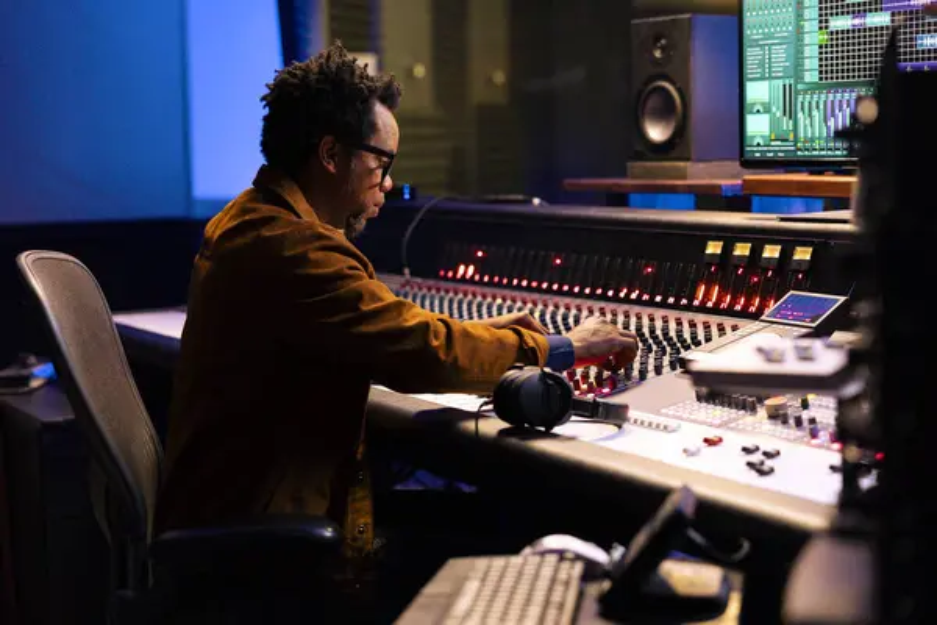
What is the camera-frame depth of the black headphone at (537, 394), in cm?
172.8
